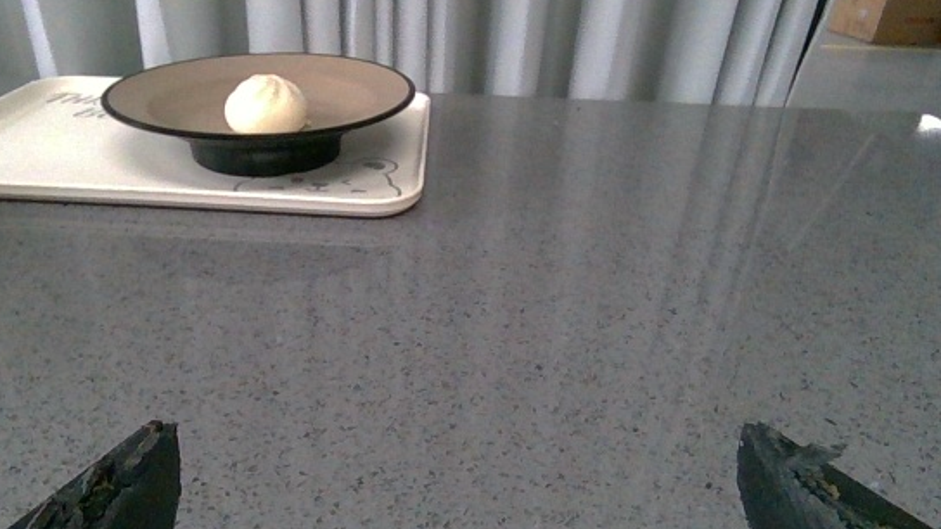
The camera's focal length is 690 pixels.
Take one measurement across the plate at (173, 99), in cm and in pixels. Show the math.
Physical size ≈ 18.8 cm
Edges: (109, 114), (393, 114)
Size in pixels = 393 - 109 = 284 px
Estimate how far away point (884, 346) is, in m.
0.327
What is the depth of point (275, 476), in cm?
24.8
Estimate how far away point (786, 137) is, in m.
0.607
